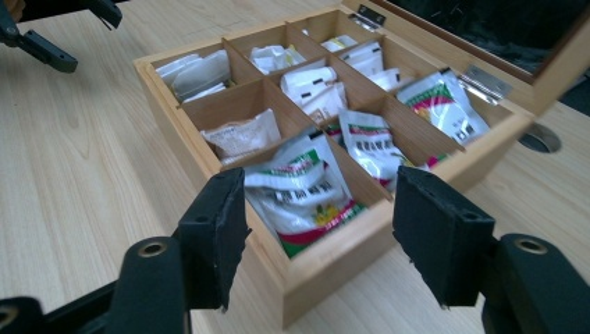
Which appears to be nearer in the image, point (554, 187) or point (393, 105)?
point (393, 105)

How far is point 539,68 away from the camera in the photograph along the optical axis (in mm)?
224

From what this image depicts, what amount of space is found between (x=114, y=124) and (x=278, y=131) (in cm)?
18.2

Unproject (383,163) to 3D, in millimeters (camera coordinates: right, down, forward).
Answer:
(61, -2, 207)

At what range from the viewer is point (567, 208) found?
0.865 ft

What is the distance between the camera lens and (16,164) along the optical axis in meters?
0.270

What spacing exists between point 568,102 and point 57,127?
195.0 centimetres

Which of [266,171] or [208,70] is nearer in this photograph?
[266,171]

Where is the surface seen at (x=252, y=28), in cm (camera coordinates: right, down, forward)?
(-4.1, -13.5, 29.4)

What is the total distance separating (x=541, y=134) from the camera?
32.8 cm

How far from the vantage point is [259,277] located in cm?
17.7

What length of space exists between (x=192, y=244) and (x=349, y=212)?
137 millimetres

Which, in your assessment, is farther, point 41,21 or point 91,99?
point 41,21

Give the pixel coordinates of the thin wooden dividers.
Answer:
(345, 163)

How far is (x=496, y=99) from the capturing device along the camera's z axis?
24.0 centimetres

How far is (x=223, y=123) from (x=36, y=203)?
16.7 cm

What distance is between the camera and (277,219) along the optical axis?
0.591ft

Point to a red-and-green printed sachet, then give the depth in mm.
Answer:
(306,191), 185 mm

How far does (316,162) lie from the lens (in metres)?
0.193
